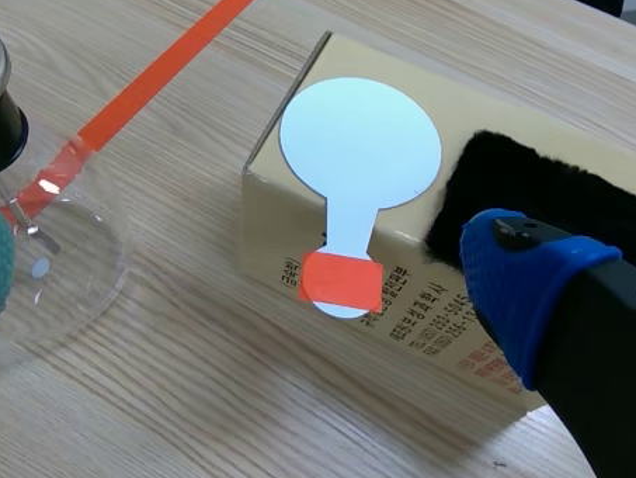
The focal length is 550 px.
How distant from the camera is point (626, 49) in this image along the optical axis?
0.464 meters

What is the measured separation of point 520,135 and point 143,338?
21.3 cm

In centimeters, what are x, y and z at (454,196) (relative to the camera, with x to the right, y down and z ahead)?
(5.5, -1.8, 22.7)

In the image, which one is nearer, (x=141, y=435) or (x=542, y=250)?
(x=542, y=250)

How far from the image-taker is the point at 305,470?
0.912 ft

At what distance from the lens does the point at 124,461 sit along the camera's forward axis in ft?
0.871

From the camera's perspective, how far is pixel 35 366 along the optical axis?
278 millimetres

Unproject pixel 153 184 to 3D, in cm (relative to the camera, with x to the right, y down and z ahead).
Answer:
(-10.2, -3.4, 33.6)

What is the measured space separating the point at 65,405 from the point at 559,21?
1.538 ft

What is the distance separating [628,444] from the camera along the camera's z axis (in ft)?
0.248

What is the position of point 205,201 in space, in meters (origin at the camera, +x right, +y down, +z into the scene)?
(-0.070, -0.023, 0.337)

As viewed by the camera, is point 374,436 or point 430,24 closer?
point 374,436

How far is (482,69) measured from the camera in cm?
42.6

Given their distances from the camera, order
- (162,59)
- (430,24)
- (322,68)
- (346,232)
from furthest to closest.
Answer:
1. (430,24)
2. (162,59)
3. (322,68)
4. (346,232)

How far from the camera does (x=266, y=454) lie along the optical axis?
0.278m

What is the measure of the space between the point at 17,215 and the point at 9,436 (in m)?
0.121

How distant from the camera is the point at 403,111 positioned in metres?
0.247

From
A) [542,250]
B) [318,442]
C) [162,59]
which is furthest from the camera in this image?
[162,59]

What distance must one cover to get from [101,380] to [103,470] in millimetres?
43

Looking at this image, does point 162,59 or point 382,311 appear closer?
point 382,311

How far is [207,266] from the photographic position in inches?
12.49

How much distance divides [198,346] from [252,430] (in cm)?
5.2

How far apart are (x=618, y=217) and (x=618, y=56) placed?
0.304 m
